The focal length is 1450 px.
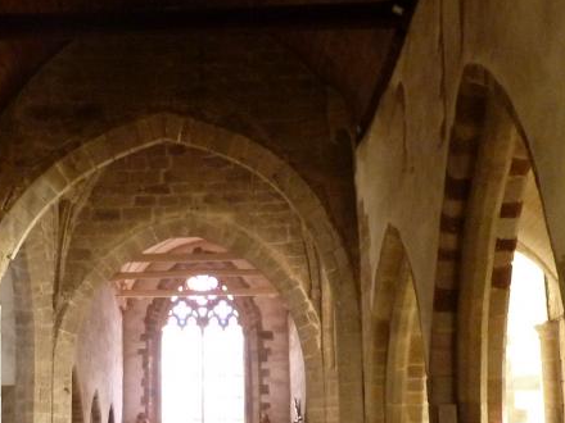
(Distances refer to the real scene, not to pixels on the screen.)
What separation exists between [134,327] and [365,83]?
15.3 m

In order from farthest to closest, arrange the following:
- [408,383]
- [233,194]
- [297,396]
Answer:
1. [297,396]
2. [233,194]
3. [408,383]

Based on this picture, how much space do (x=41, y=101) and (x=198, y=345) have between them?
14.8 m

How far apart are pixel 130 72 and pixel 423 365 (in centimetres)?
341

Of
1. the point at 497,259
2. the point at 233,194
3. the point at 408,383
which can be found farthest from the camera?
the point at 233,194

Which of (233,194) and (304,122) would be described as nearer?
(304,122)

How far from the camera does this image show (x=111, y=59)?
12.0 m

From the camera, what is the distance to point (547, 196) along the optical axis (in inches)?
222

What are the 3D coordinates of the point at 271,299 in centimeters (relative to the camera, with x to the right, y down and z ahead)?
(-20, 156, 2592)

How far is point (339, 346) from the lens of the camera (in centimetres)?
1201

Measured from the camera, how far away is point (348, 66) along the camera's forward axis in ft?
37.3

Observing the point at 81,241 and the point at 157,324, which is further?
the point at 157,324

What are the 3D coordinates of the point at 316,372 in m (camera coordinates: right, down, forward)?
(0.36, 1.72, 15.62)

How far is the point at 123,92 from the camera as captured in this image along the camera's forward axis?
12.0 meters

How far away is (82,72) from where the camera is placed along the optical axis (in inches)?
471

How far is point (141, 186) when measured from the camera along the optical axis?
583 inches

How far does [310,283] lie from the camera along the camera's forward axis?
50.1ft

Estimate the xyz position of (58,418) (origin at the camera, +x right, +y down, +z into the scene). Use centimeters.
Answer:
(-242, 226, 1561)

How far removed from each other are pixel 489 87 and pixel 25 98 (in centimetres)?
601

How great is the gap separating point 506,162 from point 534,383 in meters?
5.25

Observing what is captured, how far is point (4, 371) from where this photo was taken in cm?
1558

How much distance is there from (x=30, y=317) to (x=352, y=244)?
4784 millimetres

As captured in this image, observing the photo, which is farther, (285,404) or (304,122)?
(285,404)
